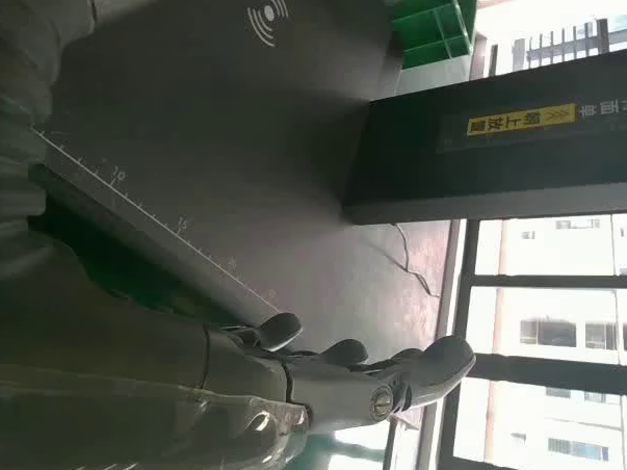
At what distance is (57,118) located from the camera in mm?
223

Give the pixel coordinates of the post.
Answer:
(555, 158)

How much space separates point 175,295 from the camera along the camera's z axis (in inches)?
11.69

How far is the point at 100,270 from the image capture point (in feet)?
0.882

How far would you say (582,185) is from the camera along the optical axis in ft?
1.063

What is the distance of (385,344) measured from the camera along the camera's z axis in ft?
1.805
